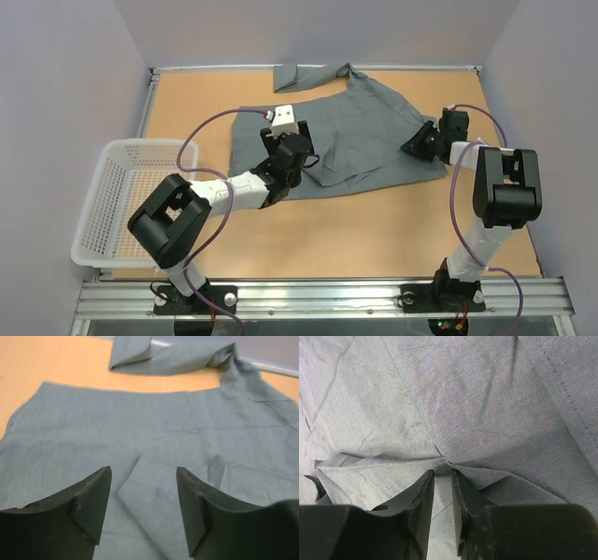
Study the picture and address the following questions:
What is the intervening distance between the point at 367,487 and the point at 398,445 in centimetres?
8.1

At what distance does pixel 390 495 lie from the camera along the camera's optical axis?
191mm

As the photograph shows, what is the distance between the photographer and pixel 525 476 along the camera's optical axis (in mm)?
109

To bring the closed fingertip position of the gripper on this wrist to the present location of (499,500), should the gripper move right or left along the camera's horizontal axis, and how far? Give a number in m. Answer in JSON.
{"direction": "right", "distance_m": 0.039}

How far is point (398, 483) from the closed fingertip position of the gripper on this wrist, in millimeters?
55

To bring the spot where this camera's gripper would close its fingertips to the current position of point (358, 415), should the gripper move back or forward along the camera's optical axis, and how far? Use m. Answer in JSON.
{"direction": "forward", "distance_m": 0.035}

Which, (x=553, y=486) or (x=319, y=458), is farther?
(x=319, y=458)

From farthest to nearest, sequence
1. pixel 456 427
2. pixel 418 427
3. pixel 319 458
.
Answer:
1. pixel 319 458
2. pixel 418 427
3. pixel 456 427

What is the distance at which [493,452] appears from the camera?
115 mm

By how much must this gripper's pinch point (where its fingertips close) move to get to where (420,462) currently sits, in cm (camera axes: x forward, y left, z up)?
(0.7, 1.9, 0.8)

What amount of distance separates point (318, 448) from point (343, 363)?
16.2 centimetres

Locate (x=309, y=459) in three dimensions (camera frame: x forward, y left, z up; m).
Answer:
(0.309, 0.238, -0.016)

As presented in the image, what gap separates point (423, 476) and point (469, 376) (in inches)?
2.77

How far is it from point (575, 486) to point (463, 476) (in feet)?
0.206

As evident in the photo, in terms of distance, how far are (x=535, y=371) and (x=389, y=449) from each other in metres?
0.137

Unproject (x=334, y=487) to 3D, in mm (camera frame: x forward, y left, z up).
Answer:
(262, 164, -55)

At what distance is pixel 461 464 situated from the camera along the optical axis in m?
0.130

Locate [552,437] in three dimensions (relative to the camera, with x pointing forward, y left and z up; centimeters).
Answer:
(9.5, -5.3, 0.6)

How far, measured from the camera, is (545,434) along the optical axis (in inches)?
3.78

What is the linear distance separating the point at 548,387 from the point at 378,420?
0.138 metres

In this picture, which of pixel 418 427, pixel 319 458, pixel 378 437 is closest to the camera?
pixel 418 427

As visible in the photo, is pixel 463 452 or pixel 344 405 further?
pixel 344 405

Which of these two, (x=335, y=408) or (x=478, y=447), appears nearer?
(x=478, y=447)

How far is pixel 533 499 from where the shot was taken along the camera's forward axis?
109 millimetres

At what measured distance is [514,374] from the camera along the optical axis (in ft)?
0.312

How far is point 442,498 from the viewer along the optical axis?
157 mm

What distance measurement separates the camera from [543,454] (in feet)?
0.325
